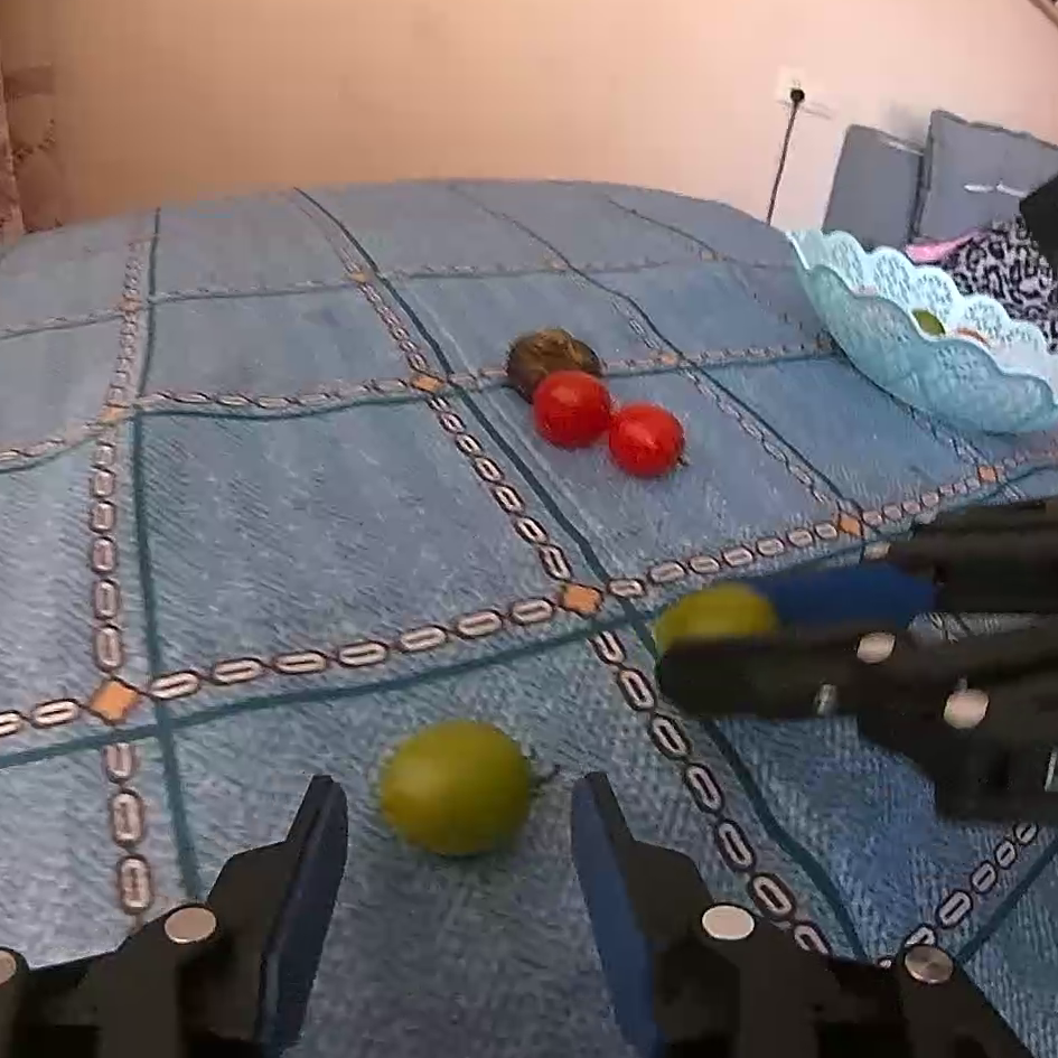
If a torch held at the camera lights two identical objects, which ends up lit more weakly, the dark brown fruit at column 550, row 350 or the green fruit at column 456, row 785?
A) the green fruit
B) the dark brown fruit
B)
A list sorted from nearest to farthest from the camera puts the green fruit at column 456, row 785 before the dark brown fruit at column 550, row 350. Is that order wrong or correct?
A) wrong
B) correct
B)
